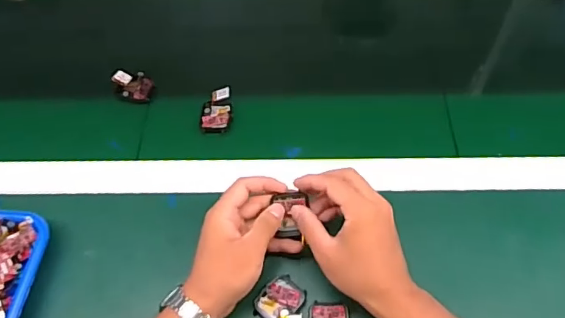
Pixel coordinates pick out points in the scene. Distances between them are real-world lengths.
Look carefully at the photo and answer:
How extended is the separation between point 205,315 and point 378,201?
0.573ft

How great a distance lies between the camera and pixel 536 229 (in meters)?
0.503

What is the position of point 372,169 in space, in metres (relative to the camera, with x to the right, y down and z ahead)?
(0.104, 0.012, 0.554)

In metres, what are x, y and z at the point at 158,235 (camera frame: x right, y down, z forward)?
(-0.129, 0.080, 0.508)

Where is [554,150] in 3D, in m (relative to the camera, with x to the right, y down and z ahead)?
(0.310, -0.010, 0.548)

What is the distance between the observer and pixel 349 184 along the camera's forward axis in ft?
1.418

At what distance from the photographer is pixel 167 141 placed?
1.871 ft

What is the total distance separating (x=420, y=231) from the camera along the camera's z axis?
19.66 inches

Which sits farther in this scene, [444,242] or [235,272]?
[444,242]

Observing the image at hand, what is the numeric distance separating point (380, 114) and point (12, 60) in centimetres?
127.8

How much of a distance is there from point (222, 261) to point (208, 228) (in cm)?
3.6

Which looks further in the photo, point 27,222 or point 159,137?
point 159,137

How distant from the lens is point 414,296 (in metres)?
0.401

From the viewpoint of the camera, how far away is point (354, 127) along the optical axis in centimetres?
64.2

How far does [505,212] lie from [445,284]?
11.1 centimetres

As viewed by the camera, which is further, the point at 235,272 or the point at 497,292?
the point at 497,292

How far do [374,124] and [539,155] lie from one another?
0.645 ft

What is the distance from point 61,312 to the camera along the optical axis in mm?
477

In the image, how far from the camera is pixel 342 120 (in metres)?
0.645

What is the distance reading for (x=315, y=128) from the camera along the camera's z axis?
647 mm

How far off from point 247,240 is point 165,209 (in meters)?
0.133

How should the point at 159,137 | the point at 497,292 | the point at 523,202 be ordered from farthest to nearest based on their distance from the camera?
the point at 159,137, the point at 523,202, the point at 497,292

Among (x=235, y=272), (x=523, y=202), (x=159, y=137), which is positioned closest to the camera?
(x=235, y=272)
